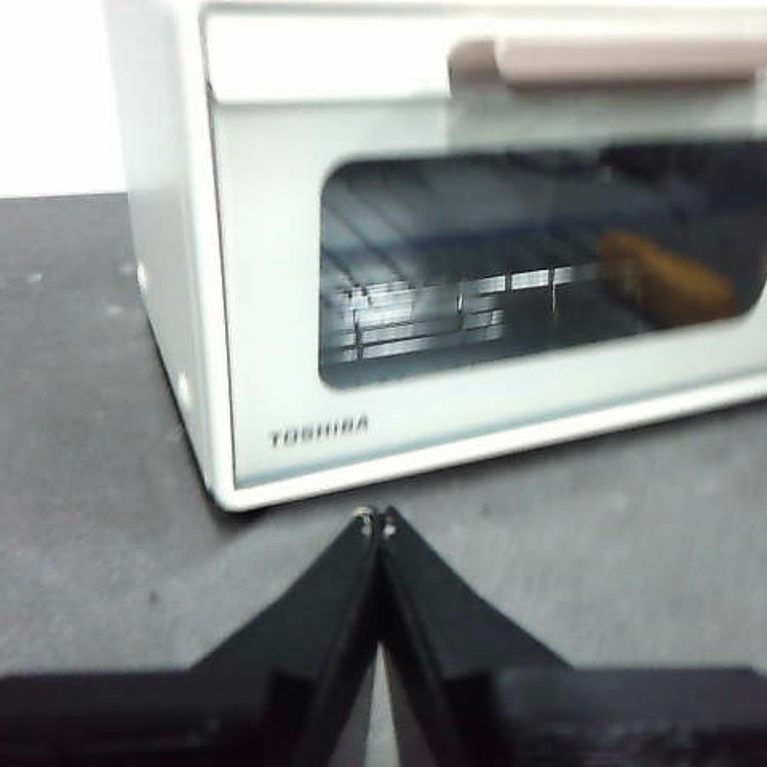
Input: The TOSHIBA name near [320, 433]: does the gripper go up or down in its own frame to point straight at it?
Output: down
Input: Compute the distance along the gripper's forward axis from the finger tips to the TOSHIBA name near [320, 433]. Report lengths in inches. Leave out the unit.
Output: 5.9
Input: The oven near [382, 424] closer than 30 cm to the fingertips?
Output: yes
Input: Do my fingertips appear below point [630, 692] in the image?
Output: no
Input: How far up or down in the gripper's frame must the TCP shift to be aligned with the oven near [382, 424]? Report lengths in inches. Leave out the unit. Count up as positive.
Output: -1.8
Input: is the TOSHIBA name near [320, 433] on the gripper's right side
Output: no
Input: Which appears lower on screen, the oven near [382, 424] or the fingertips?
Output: the fingertips
